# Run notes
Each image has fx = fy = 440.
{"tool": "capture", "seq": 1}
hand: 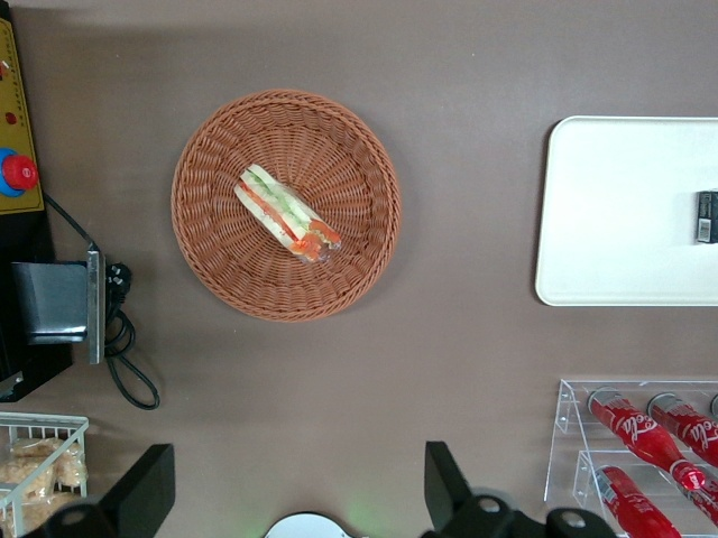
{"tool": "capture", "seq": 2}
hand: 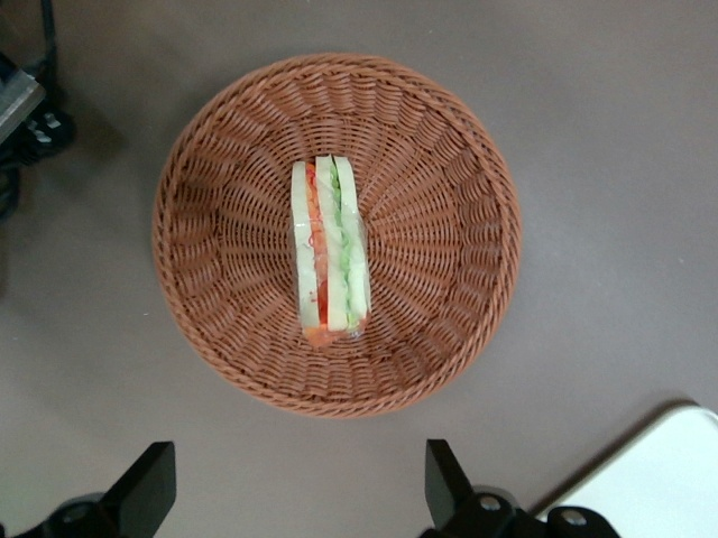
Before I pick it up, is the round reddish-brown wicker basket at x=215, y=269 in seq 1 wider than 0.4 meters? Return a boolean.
false
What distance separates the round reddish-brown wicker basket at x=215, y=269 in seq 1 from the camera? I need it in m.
It's 0.582 meters away.
